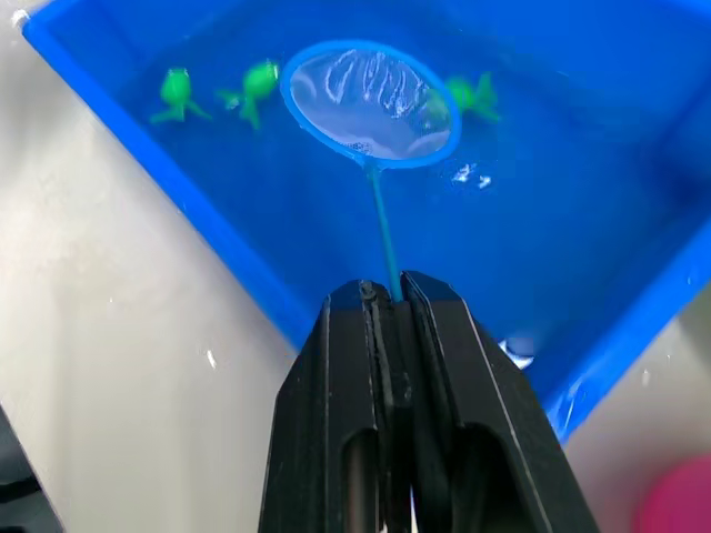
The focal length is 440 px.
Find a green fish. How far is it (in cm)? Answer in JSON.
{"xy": [176, 91], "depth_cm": 23.1}
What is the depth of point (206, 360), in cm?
21.0
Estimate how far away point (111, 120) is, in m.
0.182
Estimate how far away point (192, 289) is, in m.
0.225
